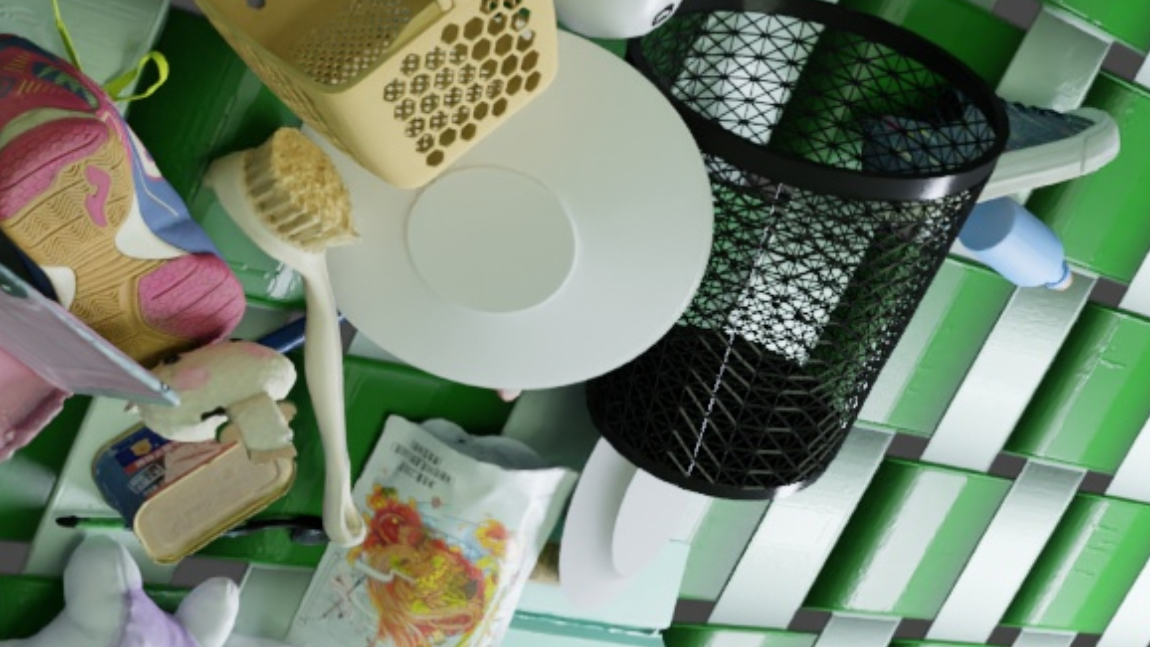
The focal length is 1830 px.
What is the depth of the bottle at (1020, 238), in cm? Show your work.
Edges: (966, 217), (1071, 276)
Real size across the line of sight ≈ 8.9 cm
Size in the image = sqrt((1071 - 966)^2 + (276 - 217)^2) = 120 px
Distance from the camera = focal length * real size / size in the image = 1830 * 8.9 / 120 = 135.7 cm
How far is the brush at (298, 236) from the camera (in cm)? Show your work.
Edges: (232, 153), (362, 539)
Real size across the line of sight ≈ 22.3 cm
Size in the image = sqrt((362 - 232)^2 + (539 - 153)^2) = 407 px
Distance from the camera = focal length * real size / size in the image = 1830 * 22.3 / 407 = 100.3 cm
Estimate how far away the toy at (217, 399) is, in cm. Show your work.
Edges: (140, 415), (288, 415)
Real size across the line of sight ≈ 7.7 cm
Size in the image = 288 - 140 = 148 px
Distance from the camera = focal length * real size / size in the image = 1830 * 7.7 / 148 = 95.2 cm
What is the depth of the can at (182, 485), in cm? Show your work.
Edges: (93, 478), (294, 478)
Real size across the line of sight ≈ 11.2 cm
Size in the image = 294 - 93 = 201 px
Distance from the camera = focal length * real size / size in the image = 1830 * 11.2 / 201 = 102.0 cm
